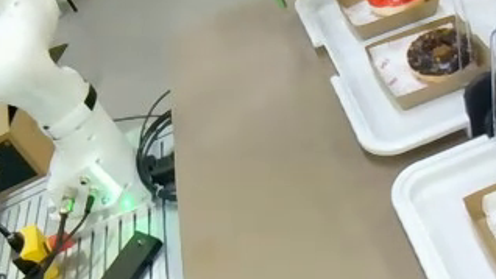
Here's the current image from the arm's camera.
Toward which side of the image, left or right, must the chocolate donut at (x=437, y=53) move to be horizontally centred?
left
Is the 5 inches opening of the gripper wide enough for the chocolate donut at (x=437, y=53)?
Yep
